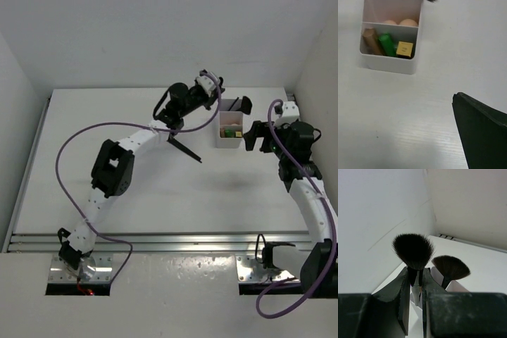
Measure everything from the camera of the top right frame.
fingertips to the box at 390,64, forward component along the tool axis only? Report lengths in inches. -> 6
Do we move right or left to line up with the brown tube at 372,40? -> left
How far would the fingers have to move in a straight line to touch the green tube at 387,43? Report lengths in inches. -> 8
